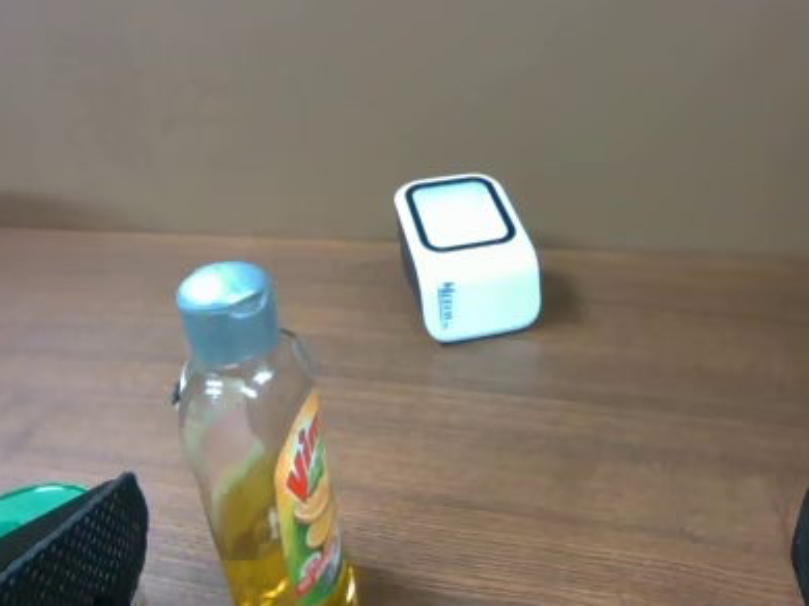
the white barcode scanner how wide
9 centimetres wide.
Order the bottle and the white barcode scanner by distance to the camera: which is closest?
Pretty sure it's the bottle.
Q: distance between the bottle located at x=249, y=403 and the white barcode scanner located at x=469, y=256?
Best guess: 27 centimetres.
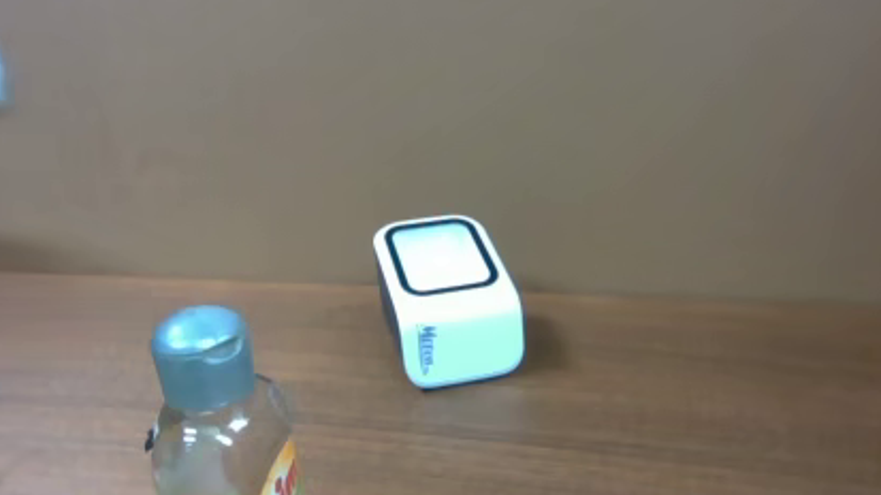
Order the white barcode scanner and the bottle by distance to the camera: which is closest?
Pretty sure it's the bottle.
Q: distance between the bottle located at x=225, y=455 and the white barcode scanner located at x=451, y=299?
Best guess: 27 centimetres.
